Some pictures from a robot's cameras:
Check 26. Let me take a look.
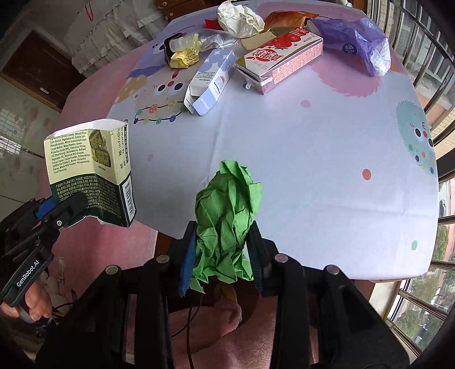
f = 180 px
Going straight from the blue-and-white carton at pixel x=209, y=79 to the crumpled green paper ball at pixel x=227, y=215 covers 0.189 m.
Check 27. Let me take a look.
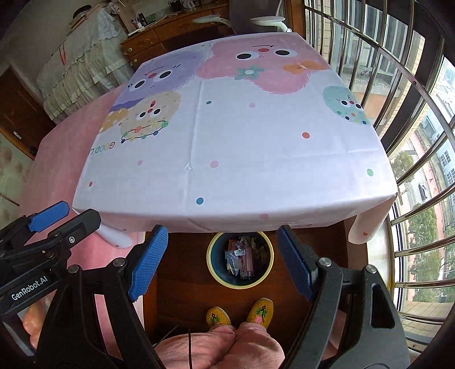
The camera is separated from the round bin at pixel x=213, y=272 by 0.566 m.
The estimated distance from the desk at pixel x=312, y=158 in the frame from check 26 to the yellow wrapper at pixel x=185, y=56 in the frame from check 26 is 0.284 m.
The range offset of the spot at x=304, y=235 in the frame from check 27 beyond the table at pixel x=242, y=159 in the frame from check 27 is 0.489 m.
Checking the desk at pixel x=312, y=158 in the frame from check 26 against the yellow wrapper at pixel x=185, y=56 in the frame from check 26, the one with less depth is the desk.
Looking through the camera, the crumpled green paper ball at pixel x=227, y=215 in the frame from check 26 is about 0.103 m away.
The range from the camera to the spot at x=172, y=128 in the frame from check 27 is 0.321 m.
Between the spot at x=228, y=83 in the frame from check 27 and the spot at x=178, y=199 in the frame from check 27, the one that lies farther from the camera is the spot at x=228, y=83 in the frame from check 27.
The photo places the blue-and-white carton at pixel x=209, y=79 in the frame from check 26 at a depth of 0.209 m.
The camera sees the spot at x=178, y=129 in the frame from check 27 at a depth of 0.317 m.
